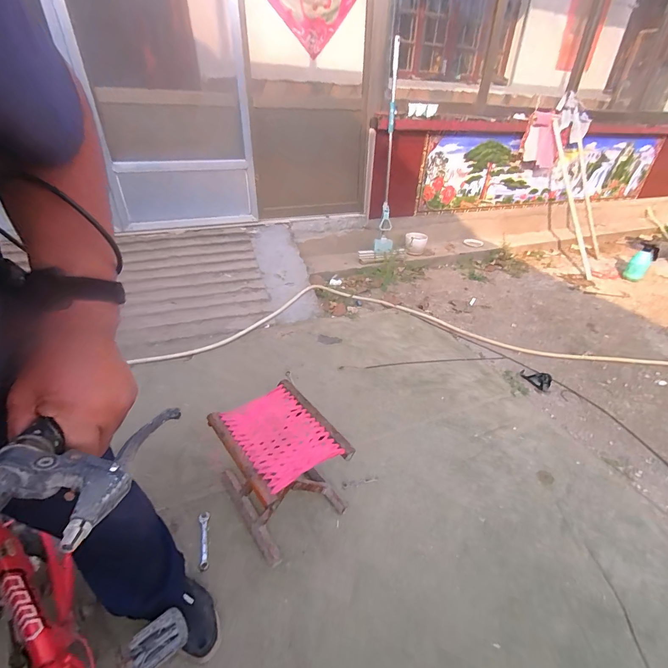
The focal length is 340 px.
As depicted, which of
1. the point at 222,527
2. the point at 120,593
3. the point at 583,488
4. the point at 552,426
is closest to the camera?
the point at 120,593

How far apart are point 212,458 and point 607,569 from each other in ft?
3.83

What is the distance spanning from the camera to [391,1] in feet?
6.85

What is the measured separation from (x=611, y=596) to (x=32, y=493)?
1.19 m

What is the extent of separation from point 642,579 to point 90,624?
129.8cm

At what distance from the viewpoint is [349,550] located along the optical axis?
0.93 meters

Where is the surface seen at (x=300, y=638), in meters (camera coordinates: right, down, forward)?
(-0.078, 0.700, 0.779)

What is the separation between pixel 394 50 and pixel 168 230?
6.035 feet

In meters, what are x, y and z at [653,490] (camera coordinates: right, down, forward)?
(0.998, 0.488, 1.058)

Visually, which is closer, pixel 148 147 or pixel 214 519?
pixel 214 519

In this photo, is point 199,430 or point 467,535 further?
point 199,430

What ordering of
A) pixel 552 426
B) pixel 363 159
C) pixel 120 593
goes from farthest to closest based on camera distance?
pixel 363 159 > pixel 552 426 > pixel 120 593

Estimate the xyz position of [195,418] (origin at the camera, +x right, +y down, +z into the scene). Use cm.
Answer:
(-53.0, 32.1, 129.3)

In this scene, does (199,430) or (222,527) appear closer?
(222,527)

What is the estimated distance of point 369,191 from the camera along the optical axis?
2441 millimetres

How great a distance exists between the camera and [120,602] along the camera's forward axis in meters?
0.72

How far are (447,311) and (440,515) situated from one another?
4.169 ft

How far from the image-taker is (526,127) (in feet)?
7.42

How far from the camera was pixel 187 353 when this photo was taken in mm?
1632

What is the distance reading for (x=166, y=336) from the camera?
167.4 centimetres

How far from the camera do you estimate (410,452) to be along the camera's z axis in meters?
1.18

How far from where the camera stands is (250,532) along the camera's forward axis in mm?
957

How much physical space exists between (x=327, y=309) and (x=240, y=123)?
1.32m
